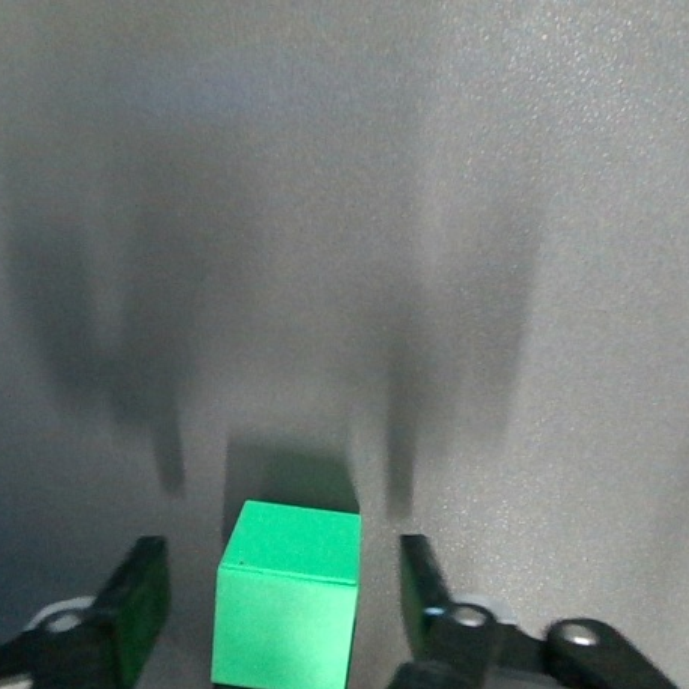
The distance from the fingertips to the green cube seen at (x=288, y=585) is 2.7 cm.
